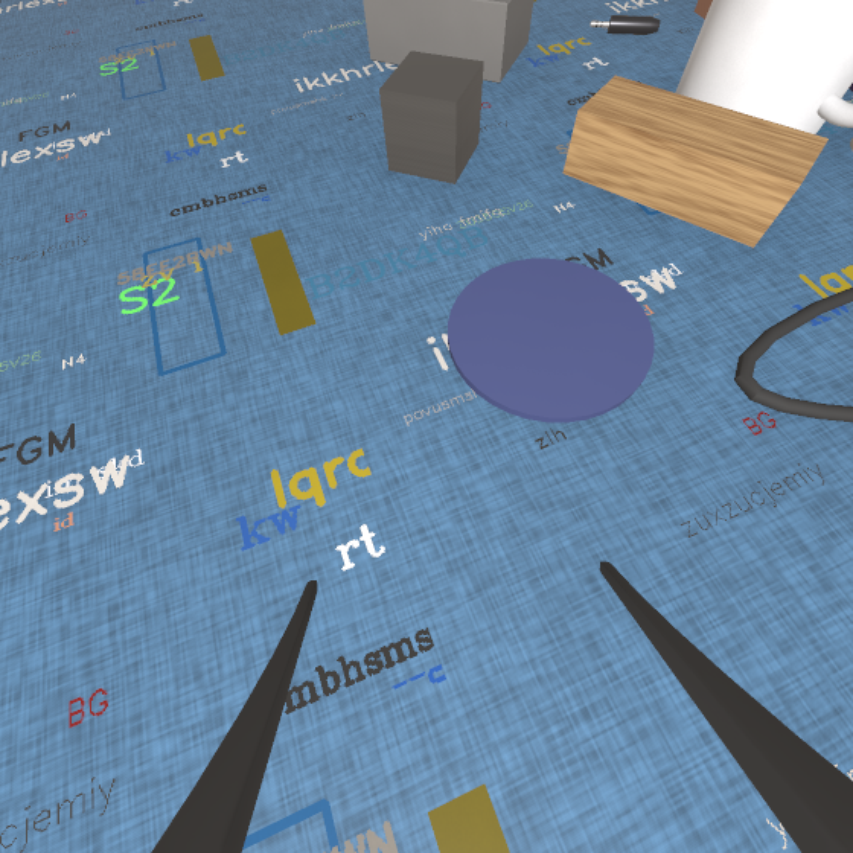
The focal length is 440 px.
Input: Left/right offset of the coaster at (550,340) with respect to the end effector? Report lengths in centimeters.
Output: 4.7 cm right
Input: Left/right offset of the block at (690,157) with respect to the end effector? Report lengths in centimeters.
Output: 12.1 cm right
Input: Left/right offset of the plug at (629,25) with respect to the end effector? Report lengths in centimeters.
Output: 15.1 cm right
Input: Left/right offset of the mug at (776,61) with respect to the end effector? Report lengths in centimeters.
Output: 17.6 cm right
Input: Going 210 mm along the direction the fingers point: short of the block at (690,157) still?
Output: nope
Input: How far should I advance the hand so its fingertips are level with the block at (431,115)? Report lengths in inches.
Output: 5.1 in
